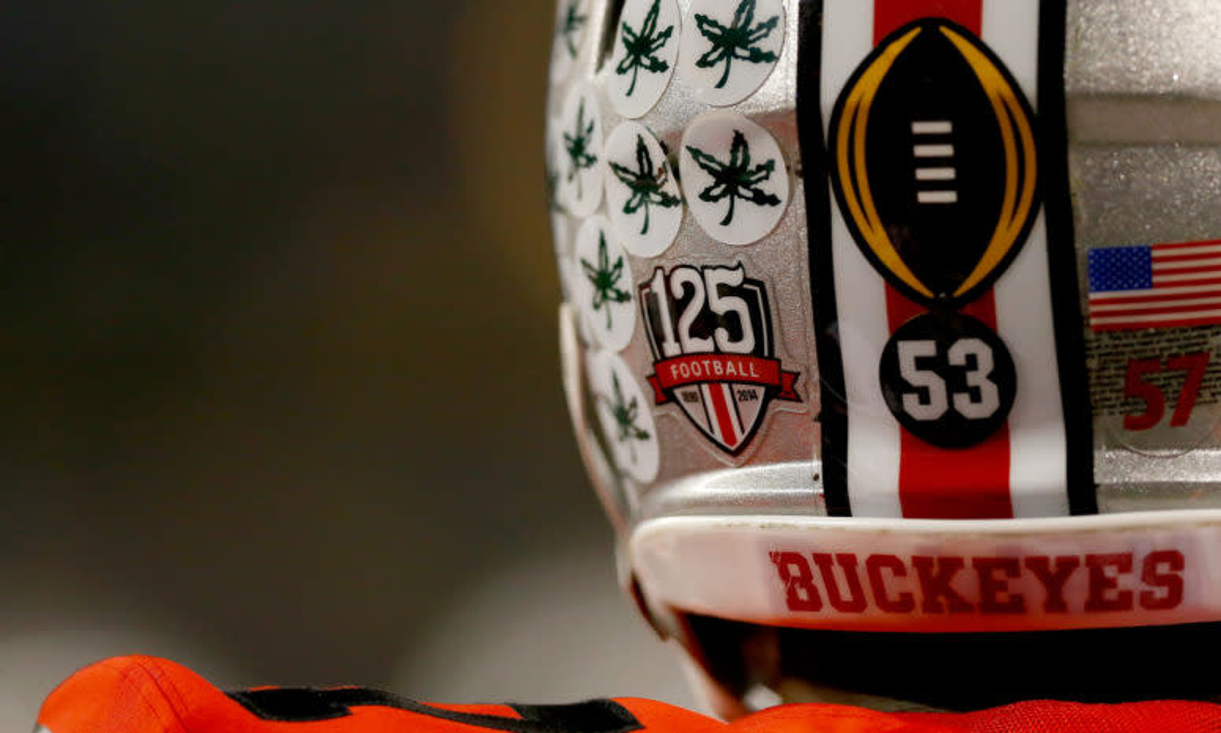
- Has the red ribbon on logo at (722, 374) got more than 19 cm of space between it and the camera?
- Yep.
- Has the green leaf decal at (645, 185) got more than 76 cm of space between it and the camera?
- Nope.
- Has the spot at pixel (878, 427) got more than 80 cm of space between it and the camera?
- Nope.
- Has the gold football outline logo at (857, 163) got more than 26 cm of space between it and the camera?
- Yep.
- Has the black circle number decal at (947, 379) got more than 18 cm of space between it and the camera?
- Yep.
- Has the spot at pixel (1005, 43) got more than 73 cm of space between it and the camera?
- Nope.
